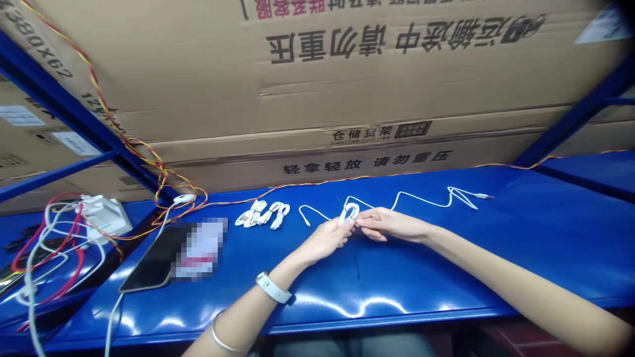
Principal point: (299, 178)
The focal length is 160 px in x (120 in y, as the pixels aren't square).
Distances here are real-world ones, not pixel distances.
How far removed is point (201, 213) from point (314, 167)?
363 millimetres

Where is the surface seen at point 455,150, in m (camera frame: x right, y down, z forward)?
(0.449, -0.105, 0.452)

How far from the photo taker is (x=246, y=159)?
0.418 m

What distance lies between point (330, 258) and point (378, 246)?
0.307 feet

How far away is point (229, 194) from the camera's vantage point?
50.7 cm

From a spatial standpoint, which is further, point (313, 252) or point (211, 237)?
point (211, 237)

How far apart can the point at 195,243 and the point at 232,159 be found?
28.2 cm

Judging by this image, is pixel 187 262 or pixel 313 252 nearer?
pixel 313 252

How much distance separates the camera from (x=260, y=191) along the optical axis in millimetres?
507

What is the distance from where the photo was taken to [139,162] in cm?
42.6

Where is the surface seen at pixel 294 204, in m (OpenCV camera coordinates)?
(-0.013, 0.097, 0.429)

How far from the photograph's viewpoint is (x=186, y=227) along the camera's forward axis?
1.205 ft

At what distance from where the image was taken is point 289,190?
0.493 meters

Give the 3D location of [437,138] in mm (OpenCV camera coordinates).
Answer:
(363, -136, 414)

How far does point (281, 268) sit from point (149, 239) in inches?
14.61

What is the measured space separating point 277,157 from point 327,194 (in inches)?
7.98

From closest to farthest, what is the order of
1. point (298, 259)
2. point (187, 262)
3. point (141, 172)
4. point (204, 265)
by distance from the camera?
point (298, 259) → point (204, 265) → point (187, 262) → point (141, 172)

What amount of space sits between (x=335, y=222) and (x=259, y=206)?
224 millimetres

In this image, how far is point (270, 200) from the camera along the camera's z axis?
0.456m

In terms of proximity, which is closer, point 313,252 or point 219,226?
point 313,252

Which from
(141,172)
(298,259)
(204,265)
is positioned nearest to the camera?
(298,259)

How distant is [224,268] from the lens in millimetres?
335

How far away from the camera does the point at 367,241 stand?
0.973 ft
